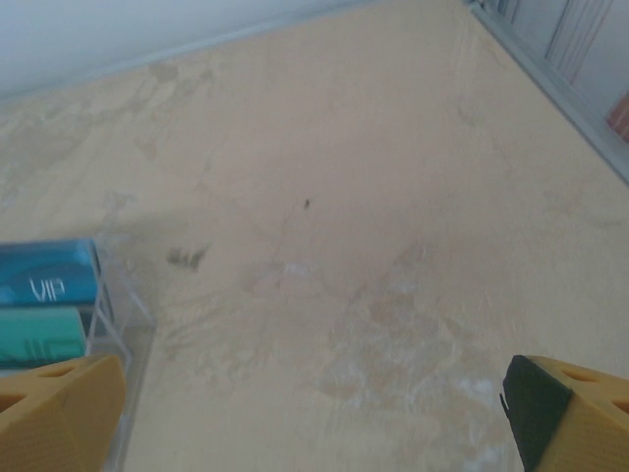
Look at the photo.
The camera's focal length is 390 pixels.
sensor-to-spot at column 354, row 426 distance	21.5cm
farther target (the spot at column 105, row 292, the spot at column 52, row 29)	the spot at column 52, row 29
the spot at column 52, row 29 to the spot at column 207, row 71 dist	21.9cm
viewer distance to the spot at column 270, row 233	29.1cm
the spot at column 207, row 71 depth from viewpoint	41.0cm
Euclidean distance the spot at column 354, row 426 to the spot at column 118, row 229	23.3cm
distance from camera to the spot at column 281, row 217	29.6cm
